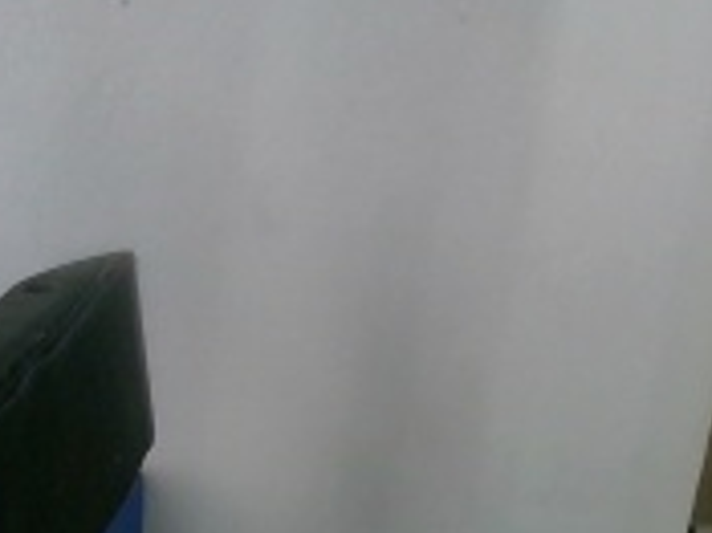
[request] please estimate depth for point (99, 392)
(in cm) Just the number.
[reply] 8.6
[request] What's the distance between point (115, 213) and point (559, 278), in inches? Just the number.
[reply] 4.1
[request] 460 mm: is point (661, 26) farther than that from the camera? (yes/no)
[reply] No.
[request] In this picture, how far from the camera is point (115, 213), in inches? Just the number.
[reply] 8.1
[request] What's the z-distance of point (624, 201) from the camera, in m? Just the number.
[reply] 0.203
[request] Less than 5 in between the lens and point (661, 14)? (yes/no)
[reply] No.
